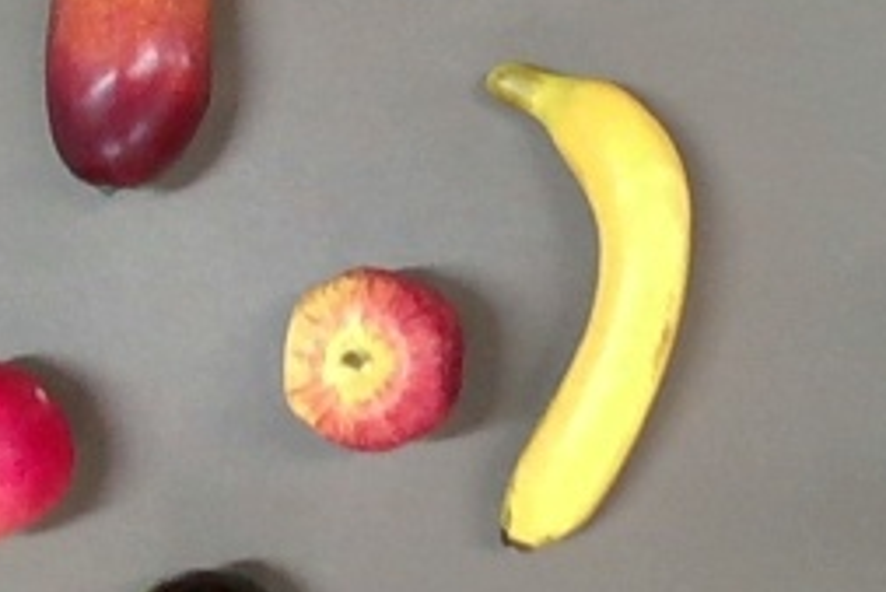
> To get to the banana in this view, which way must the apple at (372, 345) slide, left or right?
right
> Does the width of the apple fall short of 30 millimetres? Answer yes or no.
No
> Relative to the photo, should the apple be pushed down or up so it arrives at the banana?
up
